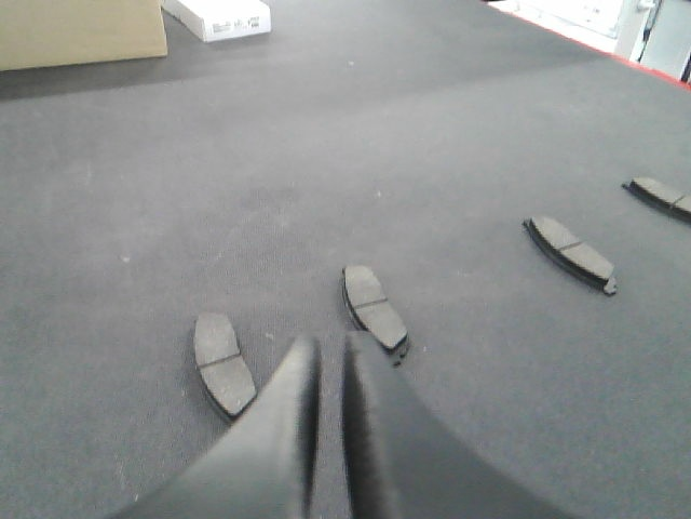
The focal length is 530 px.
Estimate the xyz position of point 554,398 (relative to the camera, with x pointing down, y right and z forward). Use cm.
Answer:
(12.0, 16.3, 39.7)

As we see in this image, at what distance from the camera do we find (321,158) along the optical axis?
2.200 feet

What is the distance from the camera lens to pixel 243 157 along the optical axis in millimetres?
670

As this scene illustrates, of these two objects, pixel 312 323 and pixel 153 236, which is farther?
pixel 153 236

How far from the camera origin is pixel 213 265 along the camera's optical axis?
1.657 feet

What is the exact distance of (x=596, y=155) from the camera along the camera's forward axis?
2.260ft

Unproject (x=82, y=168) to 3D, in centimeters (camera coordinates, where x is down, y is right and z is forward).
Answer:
(-8.1, -29.9, 64.3)

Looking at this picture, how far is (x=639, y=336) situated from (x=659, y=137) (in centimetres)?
40.3

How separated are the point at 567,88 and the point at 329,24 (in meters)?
0.505

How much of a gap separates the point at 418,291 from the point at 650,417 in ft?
0.643

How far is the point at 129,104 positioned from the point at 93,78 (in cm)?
12.7

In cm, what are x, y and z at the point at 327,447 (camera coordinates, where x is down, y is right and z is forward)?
(14.1, -0.4, 36.0)

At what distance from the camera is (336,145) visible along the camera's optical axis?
0.698 m

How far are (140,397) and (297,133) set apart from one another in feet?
1.408

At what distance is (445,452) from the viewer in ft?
0.251

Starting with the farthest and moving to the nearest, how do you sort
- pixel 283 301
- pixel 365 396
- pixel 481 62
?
pixel 481 62
pixel 283 301
pixel 365 396

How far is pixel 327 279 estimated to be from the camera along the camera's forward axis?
492mm

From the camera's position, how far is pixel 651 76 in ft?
2.992

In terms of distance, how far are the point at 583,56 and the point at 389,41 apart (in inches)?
14.05

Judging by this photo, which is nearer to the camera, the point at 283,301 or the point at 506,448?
the point at 506,448

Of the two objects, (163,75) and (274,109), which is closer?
(274,109)

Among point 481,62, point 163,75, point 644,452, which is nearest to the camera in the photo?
point 644,452

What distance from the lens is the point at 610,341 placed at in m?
0.442
